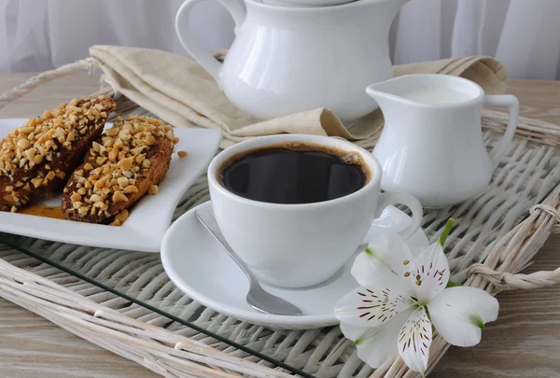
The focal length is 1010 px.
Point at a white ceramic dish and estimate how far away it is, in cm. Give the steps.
Pixel: (232, 284)
Edges: (163, 267), (427, 243)
Apparent size = √((427 - 163)² + (267 - 243)²) = 265 px
Actual size ≈ 14.4 cm
Distance from the camera = focal length · actual size / apparent size = 1010 · 14.4 / 265 = 54.9 cm
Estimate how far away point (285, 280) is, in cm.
54.1
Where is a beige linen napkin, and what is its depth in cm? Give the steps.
Pixel: (213, 107)
Edges: (109, 82), (498, 93)
Apparent size = √((498 - 109)² + (93 - 82)²) = 389 px
Actual size ≈ 30.8 cm
Distance from the camera = focal length · actual size / apparent size = 1010 · 30.8 / 389 = 80.0 cm
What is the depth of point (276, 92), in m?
0.714
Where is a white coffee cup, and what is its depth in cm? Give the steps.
Pixel: (303, 224)
Edges: (217, 224), (421, 213)
Apparent size = √((421 - 217)² + (224 - 213)²) = 204 px
Actual size ≈ 10.6 cm
Distance from the camera = focal length · actual size / apparent size = 1010 · 10.6 / 204 = 52.5 cm
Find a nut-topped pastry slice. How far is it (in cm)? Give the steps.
Pixel: (119, 170)
Edges: (71, 219), (165, 124)
Apparent size = √((165 - 71)² + (219 - 124)²) = 134 px
Actual size ≈ 8.5 cm
Distance from the camera = focal length · actual size / apparent size = 1010 · 8.5 / 134 = 64.1 cm
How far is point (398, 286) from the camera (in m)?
0.497
